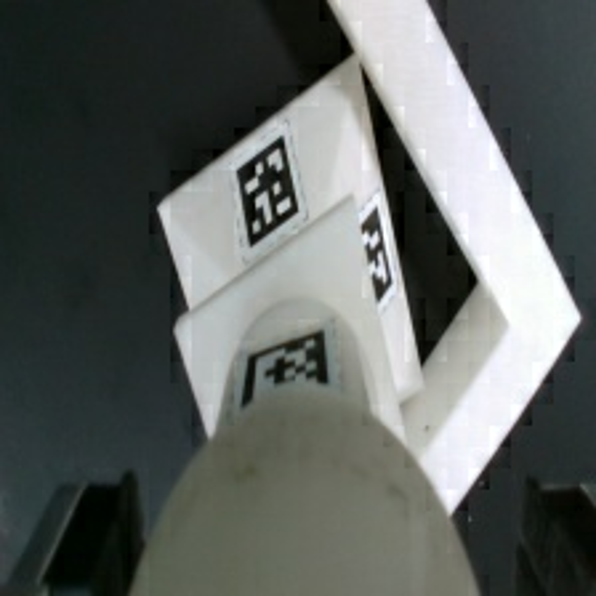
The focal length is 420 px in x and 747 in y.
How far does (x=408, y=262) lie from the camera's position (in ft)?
0.602

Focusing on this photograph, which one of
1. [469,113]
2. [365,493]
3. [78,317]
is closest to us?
[365,493]

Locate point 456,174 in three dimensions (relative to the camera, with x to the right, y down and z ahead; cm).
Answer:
(5.3, -2.3, 14.6)

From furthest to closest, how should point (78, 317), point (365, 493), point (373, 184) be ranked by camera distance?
point (78, 317)
point (373, 184)
point (365, 493)

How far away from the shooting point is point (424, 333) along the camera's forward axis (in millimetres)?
189

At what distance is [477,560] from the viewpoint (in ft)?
0.695

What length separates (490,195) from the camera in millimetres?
147

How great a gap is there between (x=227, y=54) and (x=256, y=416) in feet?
0.399

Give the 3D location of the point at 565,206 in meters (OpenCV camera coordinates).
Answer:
(0.112, -0.021, 0.180)

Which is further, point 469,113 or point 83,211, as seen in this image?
point 83,211

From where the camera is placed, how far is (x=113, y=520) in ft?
0.245

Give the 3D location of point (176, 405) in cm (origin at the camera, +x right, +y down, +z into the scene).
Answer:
(-5.8, 2.9, 19.6)

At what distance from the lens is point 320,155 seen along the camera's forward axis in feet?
0.519

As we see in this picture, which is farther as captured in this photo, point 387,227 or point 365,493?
point 387,227

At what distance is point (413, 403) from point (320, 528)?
0.130 metres

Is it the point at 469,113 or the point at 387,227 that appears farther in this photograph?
the point at 387,227

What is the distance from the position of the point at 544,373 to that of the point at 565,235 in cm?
4.5

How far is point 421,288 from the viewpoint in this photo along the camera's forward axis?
0.609ft

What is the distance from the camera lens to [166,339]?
19.0cm

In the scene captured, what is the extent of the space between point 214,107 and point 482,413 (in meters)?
0.126

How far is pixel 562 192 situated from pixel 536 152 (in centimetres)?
1.6

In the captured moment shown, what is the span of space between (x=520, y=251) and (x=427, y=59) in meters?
0.052

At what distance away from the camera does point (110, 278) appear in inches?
7.27
